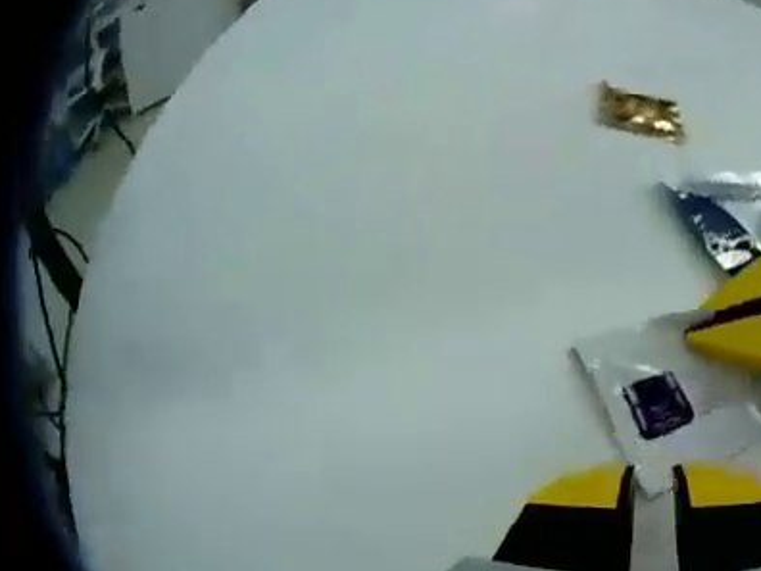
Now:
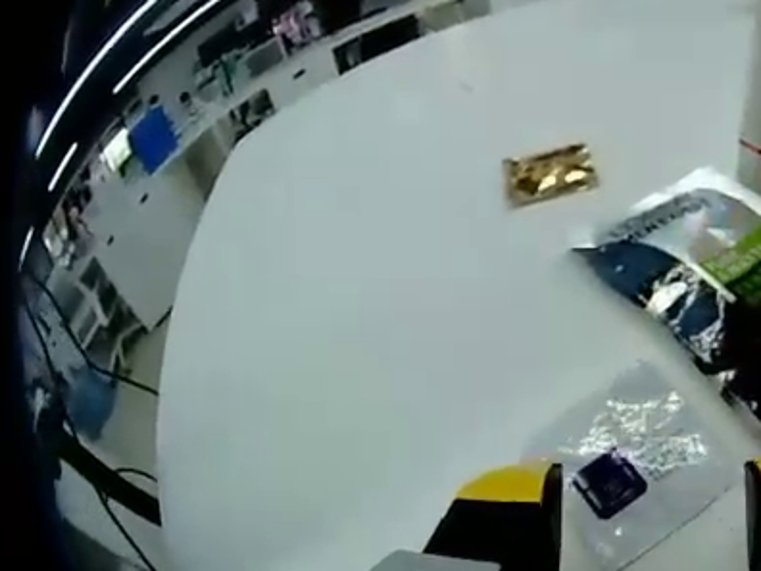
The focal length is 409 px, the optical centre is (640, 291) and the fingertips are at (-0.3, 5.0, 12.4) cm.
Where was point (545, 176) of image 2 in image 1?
[637, 113]
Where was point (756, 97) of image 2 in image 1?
out of view
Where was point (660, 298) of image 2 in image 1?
[726, 258]
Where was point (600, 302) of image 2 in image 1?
[669, 241]
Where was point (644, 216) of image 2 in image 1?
[723, 186]
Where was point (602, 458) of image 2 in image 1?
[655, 378]
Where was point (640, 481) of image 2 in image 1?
[688, 410]
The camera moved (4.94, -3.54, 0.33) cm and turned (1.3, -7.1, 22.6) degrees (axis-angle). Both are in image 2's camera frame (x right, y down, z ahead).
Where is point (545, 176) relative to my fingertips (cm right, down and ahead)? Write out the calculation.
Same point in image 1: (637, 113)
Lens distortion: small
With the camera's turn undone = (637, 113) rotated by (-1.3, 7.1, -22.6) degrees = (621, 129)
Parallax in x = 621 - 545 = 76 px
Pixels from centre = 621 - 640 = -19 px
Depth = (focal length × move right - pixels from centre × move ahead) / parallax = (409 × 4.94 - (-19) × 0.33) / 76 = (2020.46 - (-6.27)) / 76 = 2026.73 / 76 = 26.7 cm
Right of the camera ≈ -6.6 cm
Down from the camera ≈ -7.9 cm
From the fingertips = (right, down, depth) - fingertips = (-6.6, -7.9, 26.7) - (-0.3, 5.0, 12.4) = (-6.3, -12.9, 14.3) cm
If I closed now, would that point be between the fingertips? no
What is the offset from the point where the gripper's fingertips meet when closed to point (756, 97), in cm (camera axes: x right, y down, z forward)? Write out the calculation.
Same point in image 1: out of view, so can't triangulate
Estimated depth ≈ 20.4 cm
Right of the camera ≈ 6.5 cm
Down from the camera ≈ -10.9 cm
From the fingertips = (right, down, depth) - fingertips = (6.5, -10.9, 20.4) - (-0.3, 5.0, 12.4) = (6.8, -15.9, 8.0) cm
If I closed now, would that point be between the fingertips? no
